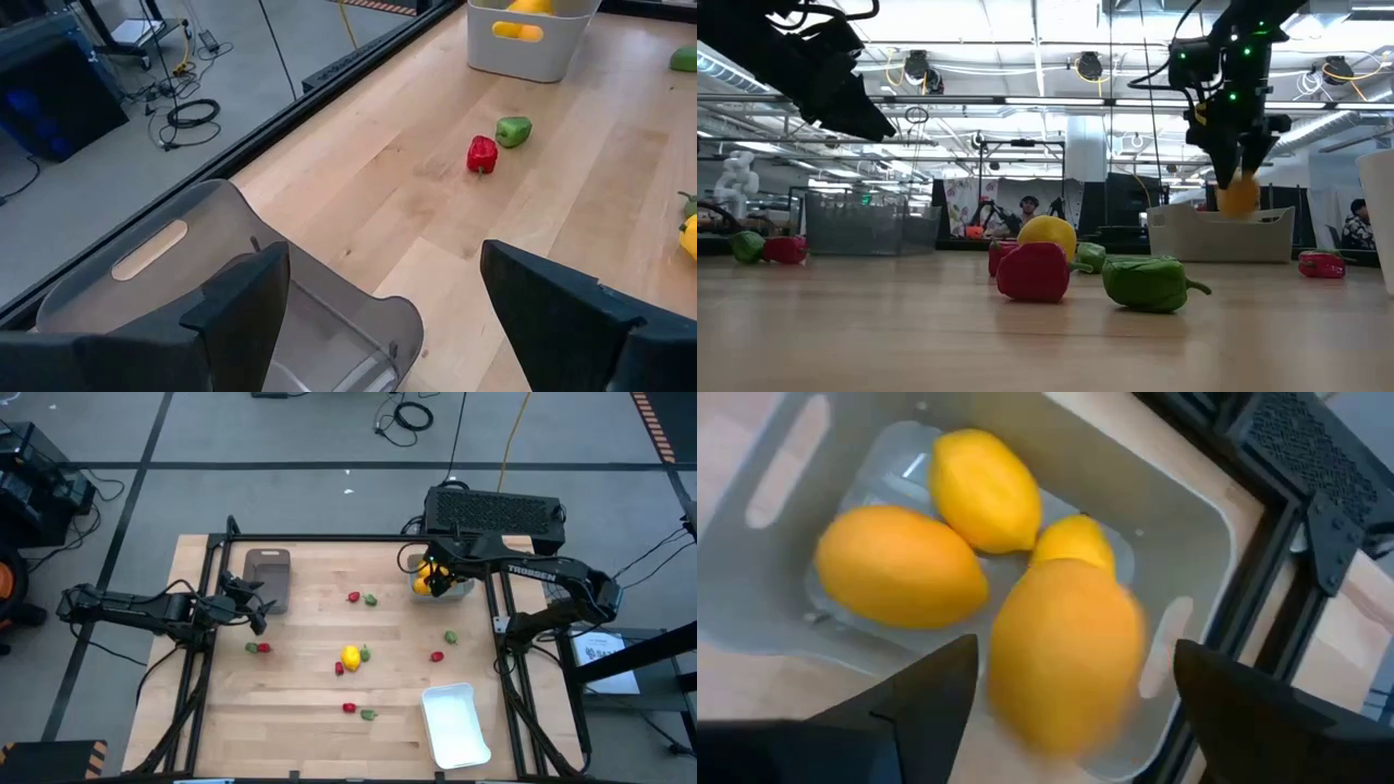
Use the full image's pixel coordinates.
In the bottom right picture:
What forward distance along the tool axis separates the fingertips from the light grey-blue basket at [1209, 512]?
8.2 centimetres
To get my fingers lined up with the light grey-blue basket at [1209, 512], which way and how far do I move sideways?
right by 7.0 centimetres
